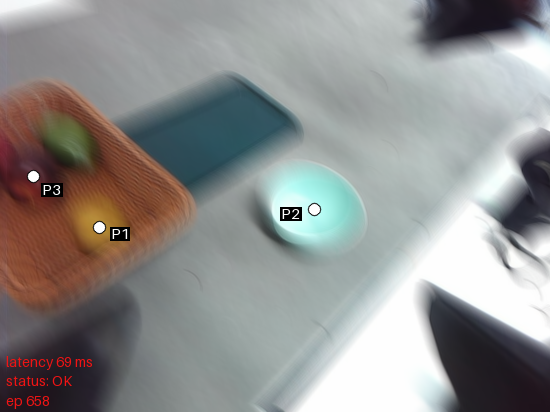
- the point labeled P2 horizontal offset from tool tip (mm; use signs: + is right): 43
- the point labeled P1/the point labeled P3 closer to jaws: point labeled P1
